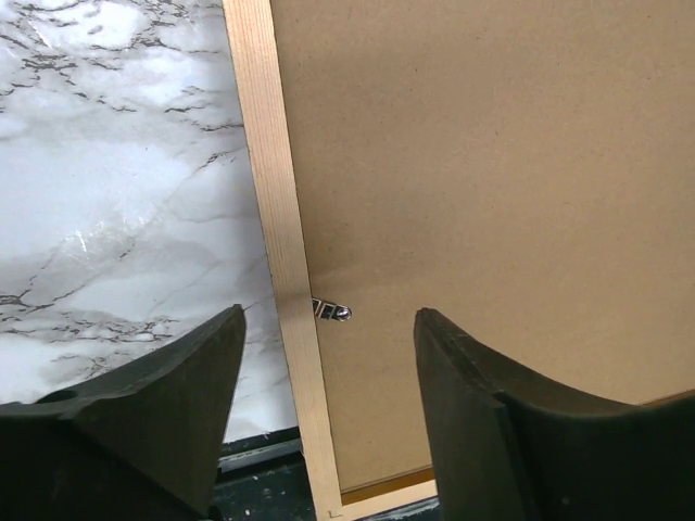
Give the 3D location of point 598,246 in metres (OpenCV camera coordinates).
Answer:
(0.136, -0.010, 0.230)

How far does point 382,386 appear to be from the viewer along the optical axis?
0.724 feet

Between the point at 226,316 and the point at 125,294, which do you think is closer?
the point at 226,316

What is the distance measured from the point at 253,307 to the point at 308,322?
0.028 m

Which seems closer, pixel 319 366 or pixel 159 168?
pixel 159 168

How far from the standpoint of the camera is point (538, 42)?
0.583 feet

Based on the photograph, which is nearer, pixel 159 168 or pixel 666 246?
pixel 159 168

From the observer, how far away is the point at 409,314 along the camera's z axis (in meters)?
0.206

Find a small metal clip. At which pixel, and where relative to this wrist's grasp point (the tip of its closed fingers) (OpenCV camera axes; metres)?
[331,313], offset (-0.002, 0.003, 0.045)

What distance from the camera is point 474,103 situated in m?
0.181

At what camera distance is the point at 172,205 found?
6.60 inches

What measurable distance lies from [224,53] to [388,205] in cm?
8.8

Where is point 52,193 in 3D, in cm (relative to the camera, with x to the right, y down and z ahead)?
(-11.0, -2.7, 15.5)

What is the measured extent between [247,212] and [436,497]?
0.222 m

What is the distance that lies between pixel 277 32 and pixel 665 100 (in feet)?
0.611

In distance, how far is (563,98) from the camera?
0.190 meters

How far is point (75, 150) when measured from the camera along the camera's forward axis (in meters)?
0.152

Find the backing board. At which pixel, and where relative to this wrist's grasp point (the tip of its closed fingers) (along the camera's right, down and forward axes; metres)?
(489, 164), offset (0.070, -0.065, 0.045)

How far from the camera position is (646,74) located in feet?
0.643
